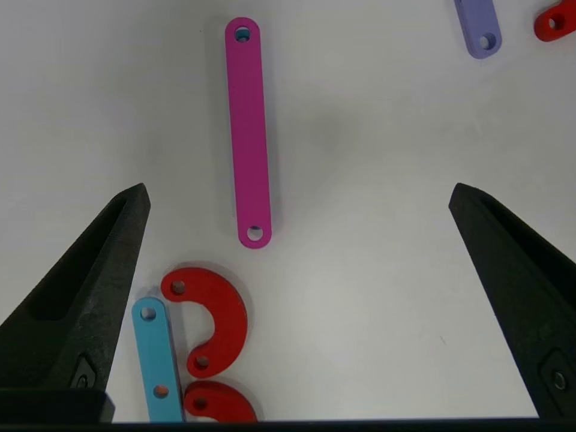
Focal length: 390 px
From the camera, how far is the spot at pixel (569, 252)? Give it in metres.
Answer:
Estimated at 0.259 m.
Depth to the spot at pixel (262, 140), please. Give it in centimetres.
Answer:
Looks like 22.1 cm.
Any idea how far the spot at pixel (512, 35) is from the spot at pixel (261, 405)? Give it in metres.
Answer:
Around 0.282 m.
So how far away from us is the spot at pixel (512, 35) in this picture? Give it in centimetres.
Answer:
Somewhere near 24.0 cm.
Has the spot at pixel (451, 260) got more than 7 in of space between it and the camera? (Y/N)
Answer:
Y
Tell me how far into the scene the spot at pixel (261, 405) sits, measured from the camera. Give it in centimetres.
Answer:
It's 25.4 cm away.
